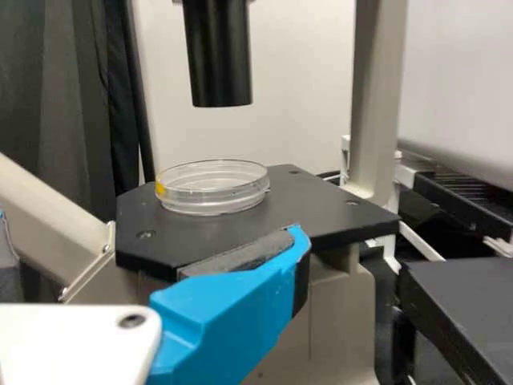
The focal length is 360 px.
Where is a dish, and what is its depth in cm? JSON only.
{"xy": [212, 200], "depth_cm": 26.4}
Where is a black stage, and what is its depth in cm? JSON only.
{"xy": [321, 210], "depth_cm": 26.2}
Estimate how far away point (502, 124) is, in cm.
28.8
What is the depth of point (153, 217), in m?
0.268
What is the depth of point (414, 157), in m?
0.488
